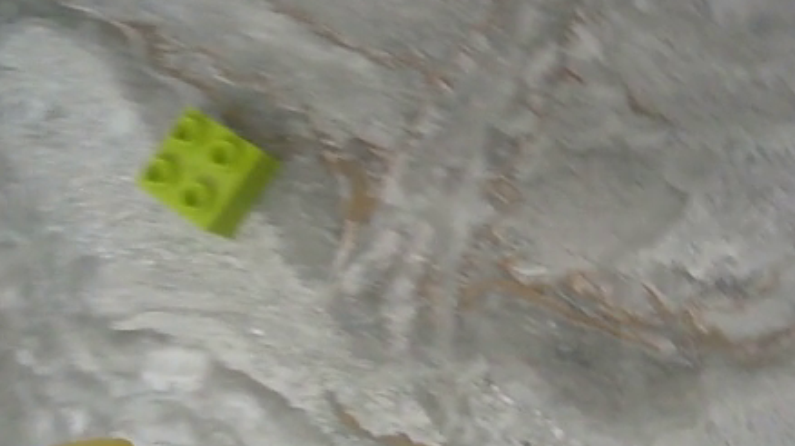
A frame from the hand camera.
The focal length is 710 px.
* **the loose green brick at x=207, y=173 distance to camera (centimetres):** 22.9
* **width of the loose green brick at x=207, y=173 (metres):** 0.035
